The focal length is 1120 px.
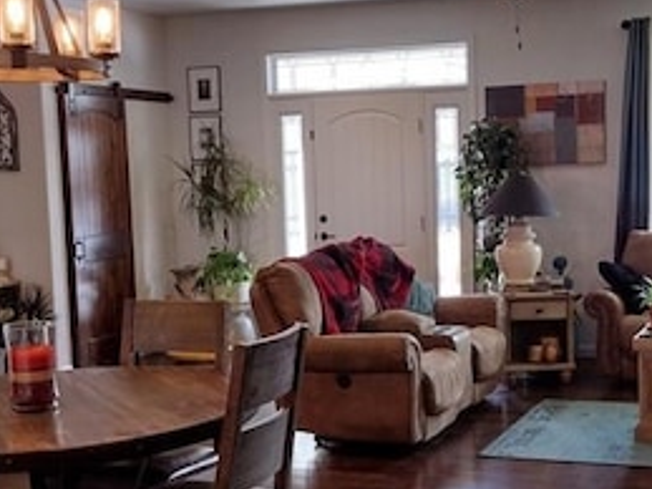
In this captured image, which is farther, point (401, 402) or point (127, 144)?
point (127, 144)

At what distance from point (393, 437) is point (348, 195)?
10.5 feet

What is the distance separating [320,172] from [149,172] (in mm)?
1247

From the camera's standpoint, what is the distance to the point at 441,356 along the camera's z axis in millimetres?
5523

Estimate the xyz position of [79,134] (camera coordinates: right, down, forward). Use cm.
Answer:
(-159, -71, 741)

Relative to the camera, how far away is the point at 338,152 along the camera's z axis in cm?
811

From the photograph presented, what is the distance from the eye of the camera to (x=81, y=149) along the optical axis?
24.4 feet

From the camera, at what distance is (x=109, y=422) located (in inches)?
113

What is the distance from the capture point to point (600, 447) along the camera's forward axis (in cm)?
520

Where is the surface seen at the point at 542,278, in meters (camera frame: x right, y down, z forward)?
(1.39, 0.22, 7.10)

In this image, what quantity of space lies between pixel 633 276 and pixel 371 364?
2355 mm

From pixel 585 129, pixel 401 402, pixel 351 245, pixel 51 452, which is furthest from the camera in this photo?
pixel 585 129

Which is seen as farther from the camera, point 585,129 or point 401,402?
point 585,129

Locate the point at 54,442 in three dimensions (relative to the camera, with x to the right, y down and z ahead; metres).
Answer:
(-0.64, 0.47, 2.66)

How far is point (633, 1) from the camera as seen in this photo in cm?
731

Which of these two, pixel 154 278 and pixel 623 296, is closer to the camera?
pixel 623 296

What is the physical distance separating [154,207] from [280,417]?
5.46 metres

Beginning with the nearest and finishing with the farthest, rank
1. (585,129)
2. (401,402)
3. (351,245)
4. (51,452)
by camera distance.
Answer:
(51,452), (401,402), (351,245), (585,129)

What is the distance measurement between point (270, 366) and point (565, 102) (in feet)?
16.9

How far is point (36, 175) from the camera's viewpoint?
7071mm

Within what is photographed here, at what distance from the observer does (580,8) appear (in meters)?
7.45

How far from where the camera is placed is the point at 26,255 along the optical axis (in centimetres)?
714

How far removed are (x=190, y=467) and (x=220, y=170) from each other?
16.0 ft
